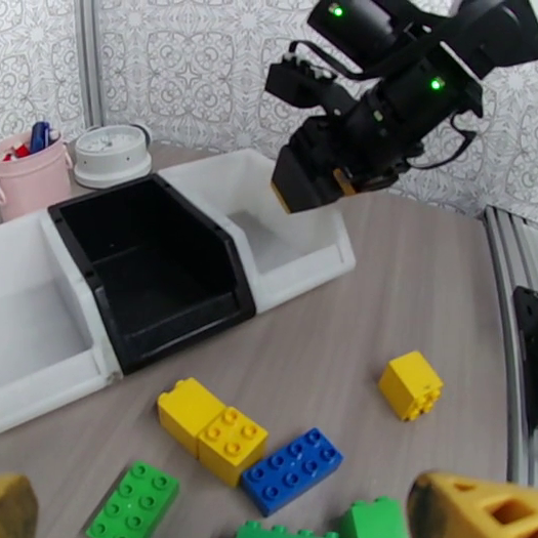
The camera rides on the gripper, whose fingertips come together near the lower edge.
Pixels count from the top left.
Determine the axial distance between the fingertips and the yellow brick at x=232, y=442. 12.5 cm
how far is the blue brick at x=308, y=459 off the gripper centerline, left or right? right 6.0 cm
Is the yellow brick at x=232, y=442 left or right of the gripper, and by how much? right 0.9 cm
